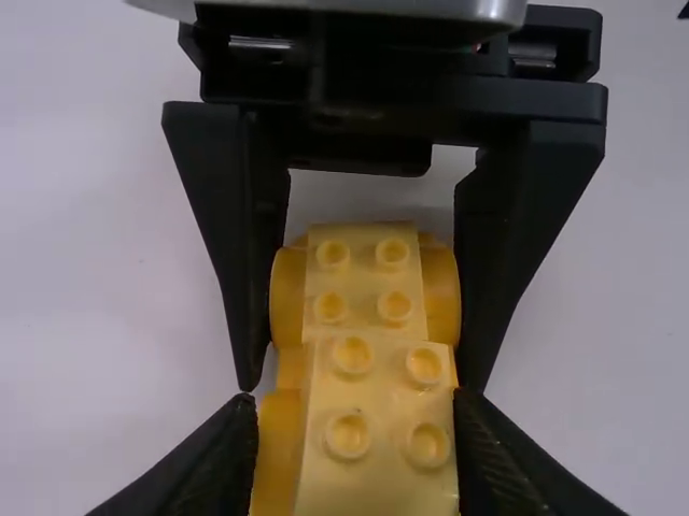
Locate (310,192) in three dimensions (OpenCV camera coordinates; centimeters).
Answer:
(-1.9, -3.0, 18.3)

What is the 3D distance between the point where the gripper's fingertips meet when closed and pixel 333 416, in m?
0.014

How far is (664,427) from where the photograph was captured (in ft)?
0.417

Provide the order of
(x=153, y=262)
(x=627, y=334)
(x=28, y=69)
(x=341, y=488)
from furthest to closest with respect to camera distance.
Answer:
(x=28, y=69) → (x=153, y=262) → (x=627, y=334) → (x=341, y=488)

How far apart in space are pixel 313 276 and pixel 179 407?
0.071 m

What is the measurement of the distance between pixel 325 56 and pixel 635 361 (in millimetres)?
135

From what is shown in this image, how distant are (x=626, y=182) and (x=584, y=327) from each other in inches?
3.07

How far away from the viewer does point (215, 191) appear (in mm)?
99

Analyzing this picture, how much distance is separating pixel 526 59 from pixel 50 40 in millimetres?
295

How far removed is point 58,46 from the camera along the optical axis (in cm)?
25.6

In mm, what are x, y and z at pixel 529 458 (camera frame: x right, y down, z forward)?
(26, 30, 63)

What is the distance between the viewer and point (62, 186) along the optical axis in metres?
0.192

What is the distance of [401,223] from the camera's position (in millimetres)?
113

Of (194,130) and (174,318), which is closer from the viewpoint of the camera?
(194,130)

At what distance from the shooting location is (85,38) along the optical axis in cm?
26.1

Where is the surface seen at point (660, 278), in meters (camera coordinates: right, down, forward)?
(0.114, 0.006, 0.155)

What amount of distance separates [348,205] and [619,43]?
194mm

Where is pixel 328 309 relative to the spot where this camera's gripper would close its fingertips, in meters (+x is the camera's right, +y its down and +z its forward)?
(-0.006, -0.023, 0.004)

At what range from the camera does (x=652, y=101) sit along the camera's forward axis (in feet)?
0.689

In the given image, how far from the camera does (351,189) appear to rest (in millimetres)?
183

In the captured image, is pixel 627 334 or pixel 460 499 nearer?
pixel 460 499

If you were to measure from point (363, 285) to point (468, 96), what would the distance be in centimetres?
4.9

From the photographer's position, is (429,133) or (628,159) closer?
(429,133)

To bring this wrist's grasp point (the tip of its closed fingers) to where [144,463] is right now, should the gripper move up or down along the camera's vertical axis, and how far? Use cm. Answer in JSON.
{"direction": "down", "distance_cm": 2.7}

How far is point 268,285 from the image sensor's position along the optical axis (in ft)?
0.376

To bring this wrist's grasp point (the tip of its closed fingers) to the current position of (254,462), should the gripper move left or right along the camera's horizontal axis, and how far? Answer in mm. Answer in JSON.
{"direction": "left", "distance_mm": 22}

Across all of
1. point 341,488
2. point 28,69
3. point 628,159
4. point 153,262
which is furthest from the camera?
point 28,69
